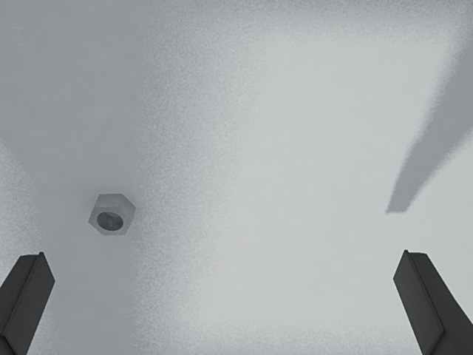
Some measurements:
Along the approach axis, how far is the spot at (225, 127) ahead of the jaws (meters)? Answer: 0.020 meters
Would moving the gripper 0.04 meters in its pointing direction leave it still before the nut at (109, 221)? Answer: no
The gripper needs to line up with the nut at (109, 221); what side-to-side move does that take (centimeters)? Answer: left: 4.0 centimeters
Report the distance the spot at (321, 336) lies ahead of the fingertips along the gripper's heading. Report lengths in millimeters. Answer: 18 millimeters
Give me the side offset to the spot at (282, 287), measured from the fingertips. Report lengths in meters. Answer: right: 0.023 meters
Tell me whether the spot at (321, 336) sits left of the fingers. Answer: no
